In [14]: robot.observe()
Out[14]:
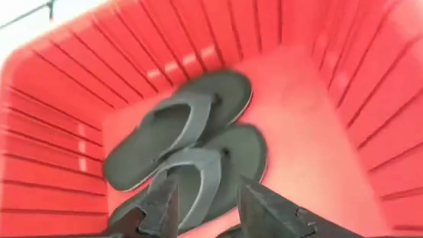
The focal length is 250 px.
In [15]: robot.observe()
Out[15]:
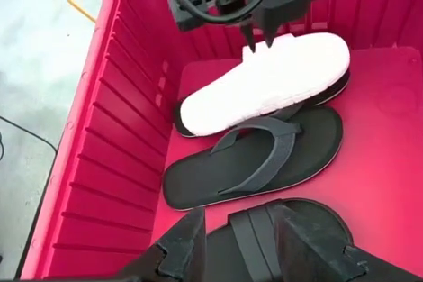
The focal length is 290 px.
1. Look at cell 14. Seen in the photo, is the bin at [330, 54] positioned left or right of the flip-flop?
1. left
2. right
2
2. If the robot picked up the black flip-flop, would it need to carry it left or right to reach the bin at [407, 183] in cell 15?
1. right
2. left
1
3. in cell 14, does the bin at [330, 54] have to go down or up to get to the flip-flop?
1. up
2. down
2
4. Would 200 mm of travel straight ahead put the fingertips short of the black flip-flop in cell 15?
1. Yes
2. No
1
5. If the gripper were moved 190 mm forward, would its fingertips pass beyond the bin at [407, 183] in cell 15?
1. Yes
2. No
2
